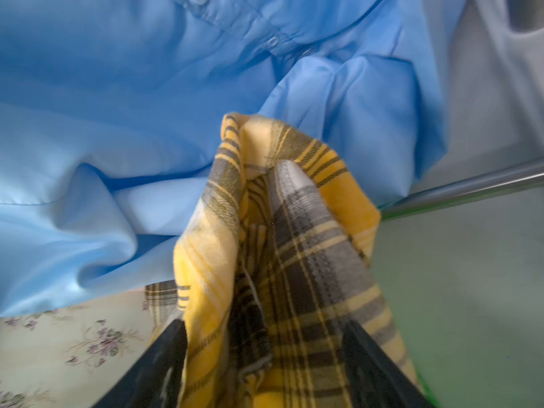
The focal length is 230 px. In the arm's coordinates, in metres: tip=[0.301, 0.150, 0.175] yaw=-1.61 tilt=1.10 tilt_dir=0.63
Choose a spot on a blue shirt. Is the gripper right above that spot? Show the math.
Blue shirt: at (33, 118)
Where the gripper would land: (263, 333)
Error right in the picture: about -0.079 m
Error up in the picture: about 0.097 m
Picture right, in the arm's axes = (cos(yaw), sin(yaw)) = (cos(-1.61), sin(-1.61)) = (-0.039, -0.999)
Picture up, in the arm's axes = (-sin(yaw), cos(yaw)) = (0.999, -0.039)
Move = error right * picture right + error up * picture up = -0.079 * (-0.039, -0.999) + 0.097 * (0.999, -0.039) = (0.100, 0.075) m
Goal = tip + move = (0.301, 0.150) + (0.100, 0.075) = (0.401, 0.225) m
Distance to move = sqrt(0.100^2 + 0.075^2) = 0.125 m
Lined up (within 0.02 m)? 0.125 >= 0.02, so no
